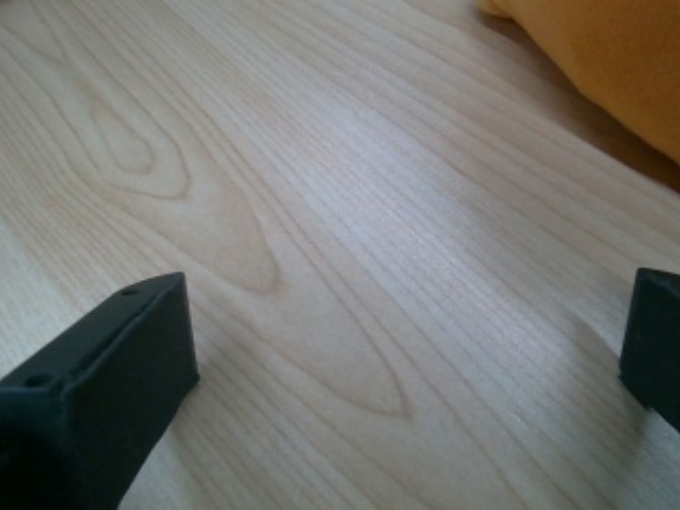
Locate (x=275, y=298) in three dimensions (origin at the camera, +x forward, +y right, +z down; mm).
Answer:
(107, -15, 10)

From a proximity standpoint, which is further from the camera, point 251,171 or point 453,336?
point 251,171

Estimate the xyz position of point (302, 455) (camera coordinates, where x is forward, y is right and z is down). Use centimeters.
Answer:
(9.2, -0.7, 4.0)

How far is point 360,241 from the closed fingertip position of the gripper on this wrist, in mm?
14

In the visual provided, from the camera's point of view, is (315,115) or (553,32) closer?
(553,32)

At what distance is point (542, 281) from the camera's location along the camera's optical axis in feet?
0.347

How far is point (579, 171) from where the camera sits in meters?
0.119

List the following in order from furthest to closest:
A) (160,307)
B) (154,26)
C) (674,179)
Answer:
(154,26), (674,179), (160,307)

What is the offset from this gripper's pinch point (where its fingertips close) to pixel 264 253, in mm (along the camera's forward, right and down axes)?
(1, -33, -7)

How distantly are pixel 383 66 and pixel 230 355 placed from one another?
96 millimetres

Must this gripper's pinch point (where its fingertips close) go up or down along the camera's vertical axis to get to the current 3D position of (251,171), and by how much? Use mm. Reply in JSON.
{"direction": "up", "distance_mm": 29}

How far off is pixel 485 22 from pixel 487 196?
6.9 cm

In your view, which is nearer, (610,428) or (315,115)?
(610,428)

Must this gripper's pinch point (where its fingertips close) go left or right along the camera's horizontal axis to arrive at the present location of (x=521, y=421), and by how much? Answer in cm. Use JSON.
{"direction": "right", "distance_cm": 2.2}

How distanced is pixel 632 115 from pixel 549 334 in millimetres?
56

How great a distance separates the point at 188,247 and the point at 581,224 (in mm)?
97

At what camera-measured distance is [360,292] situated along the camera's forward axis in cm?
10.7

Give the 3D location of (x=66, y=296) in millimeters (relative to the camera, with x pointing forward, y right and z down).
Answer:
(110, -63, 10)

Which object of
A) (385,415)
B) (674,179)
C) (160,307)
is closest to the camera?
(160,307)

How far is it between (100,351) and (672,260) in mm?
120

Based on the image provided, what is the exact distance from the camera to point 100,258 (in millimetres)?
114

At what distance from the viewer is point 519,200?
0.116 metres

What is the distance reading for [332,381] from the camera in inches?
3.87

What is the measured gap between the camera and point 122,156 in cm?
12.9

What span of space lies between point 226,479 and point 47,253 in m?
0.070

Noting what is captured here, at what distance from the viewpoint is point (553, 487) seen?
86 millimetres

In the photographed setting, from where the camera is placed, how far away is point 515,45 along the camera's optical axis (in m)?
0.142
